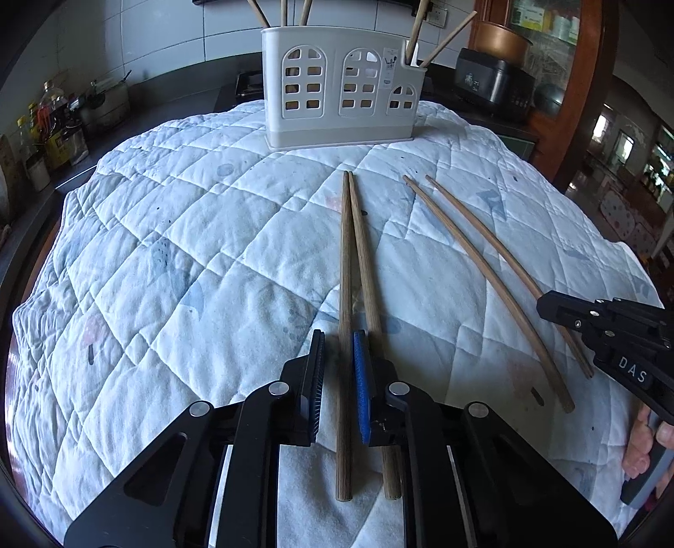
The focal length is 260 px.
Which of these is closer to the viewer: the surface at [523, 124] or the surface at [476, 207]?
surface at [476, 207]
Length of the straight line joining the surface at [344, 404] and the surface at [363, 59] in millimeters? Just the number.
298
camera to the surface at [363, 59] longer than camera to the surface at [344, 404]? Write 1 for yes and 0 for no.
1
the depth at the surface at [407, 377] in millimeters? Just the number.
118
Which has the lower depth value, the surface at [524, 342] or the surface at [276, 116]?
surface at [524, 342]
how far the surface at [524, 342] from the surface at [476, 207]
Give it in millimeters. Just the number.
141
